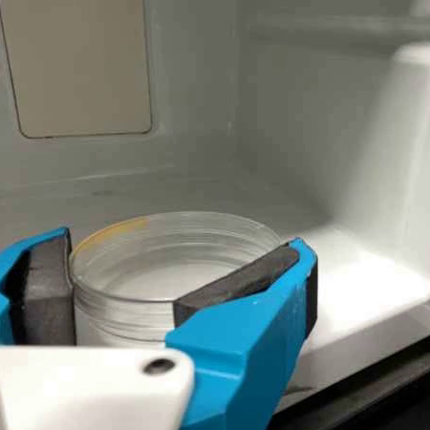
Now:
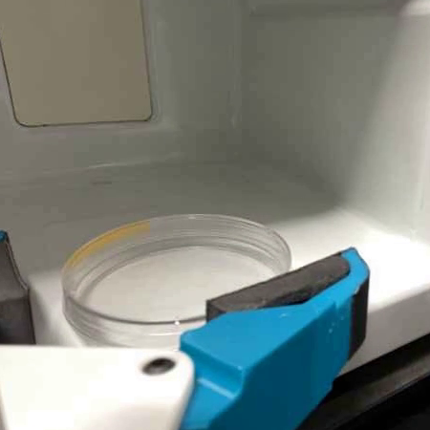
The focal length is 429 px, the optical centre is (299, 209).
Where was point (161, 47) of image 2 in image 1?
[162, 63]
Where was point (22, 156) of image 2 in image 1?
[25, 166]
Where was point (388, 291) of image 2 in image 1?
[375, 311]
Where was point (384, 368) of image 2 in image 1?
[369, 377]
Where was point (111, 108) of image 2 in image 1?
[112, 120]
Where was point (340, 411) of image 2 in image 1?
[330, 416]
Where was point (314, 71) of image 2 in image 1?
[310, 97]
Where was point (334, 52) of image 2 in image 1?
[329, 82]
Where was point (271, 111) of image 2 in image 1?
[266, 128]
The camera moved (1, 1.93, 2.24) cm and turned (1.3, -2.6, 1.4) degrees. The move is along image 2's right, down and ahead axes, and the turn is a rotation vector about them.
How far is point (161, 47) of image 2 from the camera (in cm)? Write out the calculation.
Same point in image 1: (162, 63)
Lens distortion: small
With the camera's turn undone = (162, 63) rotated by (-1.3, 2.6, -1.4) degrees = (181, 79)
Parallax in y = 79 - 47 = 32 px
Pixels from centre = 79 - 209 = -130 px
Depth = (focal length * move down - pixels from centre * move ahead) / parallax = (429 * 1.93 - (-130) * 2.24) / 32 = (827.97 - (-291.2)) / 32 = 1119.17 / 32 = 35.0 cm
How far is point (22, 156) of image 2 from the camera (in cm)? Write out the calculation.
Same point in image 1: (25, 166)
Lens distortion: small
With the camera's turn undone = (25, 166) rotated by (-1.3, 2.6, -1.4) degrees = (51, 183)
Parallax in x = 51 - 22 = 29 px
Pixels from centre = 51 - 299 = -248 px
Depth = (focal length * move right - pixels from centre * move ahead) / parallax = (429 * 1 - (-248) * 2.24) / 29 = (429 - (-555.52)) / 29 = 984.52 / 29 = 33.9 cm
